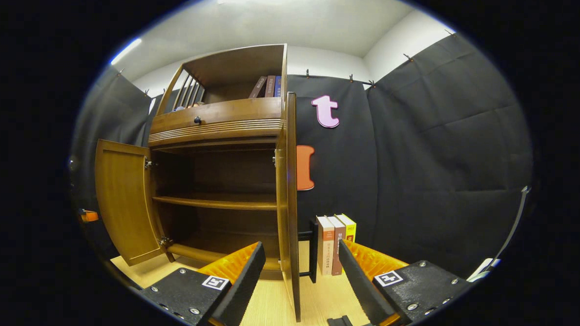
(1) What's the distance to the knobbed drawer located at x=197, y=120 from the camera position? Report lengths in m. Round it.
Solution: approximately 0.46 m
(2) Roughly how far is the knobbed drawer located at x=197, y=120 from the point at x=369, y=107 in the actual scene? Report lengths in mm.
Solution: approximately 1287 mm
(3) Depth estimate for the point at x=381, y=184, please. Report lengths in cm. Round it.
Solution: approximately 100 cm
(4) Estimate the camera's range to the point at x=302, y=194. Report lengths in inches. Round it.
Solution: approximately 40 in
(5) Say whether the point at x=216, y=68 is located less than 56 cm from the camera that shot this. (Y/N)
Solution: N
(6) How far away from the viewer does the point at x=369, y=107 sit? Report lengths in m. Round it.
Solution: approximately 1.15 m
